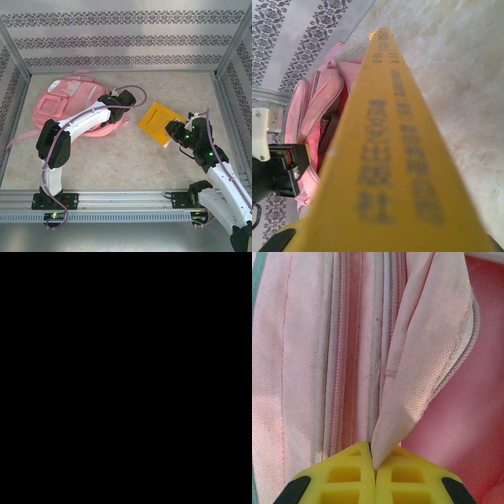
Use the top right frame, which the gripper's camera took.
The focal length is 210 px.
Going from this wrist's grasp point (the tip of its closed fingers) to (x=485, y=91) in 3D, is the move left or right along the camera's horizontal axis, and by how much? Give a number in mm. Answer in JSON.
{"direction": "right", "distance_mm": 133}

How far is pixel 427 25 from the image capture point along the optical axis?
35.7 centimetres

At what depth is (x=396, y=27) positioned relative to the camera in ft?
1.418

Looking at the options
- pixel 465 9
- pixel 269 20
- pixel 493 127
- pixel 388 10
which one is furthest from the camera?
pixel 269 20

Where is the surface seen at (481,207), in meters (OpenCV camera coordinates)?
(0.122, 0.096, 0.237)

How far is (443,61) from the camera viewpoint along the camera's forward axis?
31.7 cm

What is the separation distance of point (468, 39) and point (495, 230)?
24.5 centimetres

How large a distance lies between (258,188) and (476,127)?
0.286m

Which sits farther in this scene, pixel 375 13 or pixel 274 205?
pixel 274 205

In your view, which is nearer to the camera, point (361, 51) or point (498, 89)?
point (498, 89)

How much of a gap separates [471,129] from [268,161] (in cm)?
27.6

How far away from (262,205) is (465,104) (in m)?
0.782

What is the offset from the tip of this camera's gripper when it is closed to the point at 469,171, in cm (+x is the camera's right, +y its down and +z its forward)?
(11.3, 2.1, 16.2)

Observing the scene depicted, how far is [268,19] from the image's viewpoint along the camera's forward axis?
591mm

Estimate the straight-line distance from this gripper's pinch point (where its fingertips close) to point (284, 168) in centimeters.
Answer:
22.9

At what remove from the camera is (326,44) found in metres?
0.700

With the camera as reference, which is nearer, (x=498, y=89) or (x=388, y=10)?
(x=498, y=89)

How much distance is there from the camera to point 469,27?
287 millimetres

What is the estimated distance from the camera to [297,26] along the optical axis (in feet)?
2.037

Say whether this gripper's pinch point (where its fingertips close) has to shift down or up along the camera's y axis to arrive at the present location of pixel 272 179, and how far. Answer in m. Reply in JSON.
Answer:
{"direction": "down", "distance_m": 0.038}

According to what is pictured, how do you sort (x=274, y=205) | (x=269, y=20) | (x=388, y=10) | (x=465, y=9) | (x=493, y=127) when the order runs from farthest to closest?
(x=274, y=205), (x=269, y=20), (x=388, y=10), (x=465, y=9), (x=493, y=127)

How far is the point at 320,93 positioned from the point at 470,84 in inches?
10.84

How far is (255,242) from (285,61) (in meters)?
0.636

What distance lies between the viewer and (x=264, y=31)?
62.6 cm

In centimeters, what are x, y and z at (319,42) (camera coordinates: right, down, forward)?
(-19.6, -27.9, 68.8)

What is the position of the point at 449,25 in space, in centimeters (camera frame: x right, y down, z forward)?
(11.2, -15.8, 31.8)

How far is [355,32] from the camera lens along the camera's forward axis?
23.80 inches
